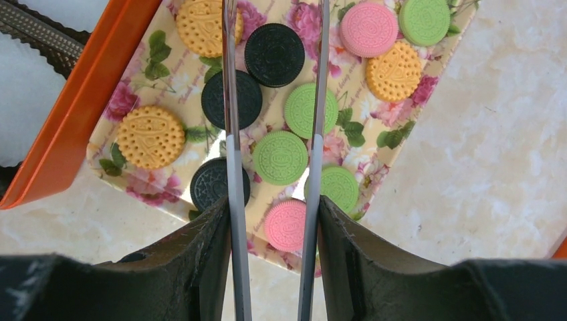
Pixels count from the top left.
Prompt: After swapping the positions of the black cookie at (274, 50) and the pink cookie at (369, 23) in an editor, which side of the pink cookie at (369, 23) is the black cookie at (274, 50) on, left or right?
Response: Right.

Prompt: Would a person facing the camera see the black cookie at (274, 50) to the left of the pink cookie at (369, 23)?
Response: No.

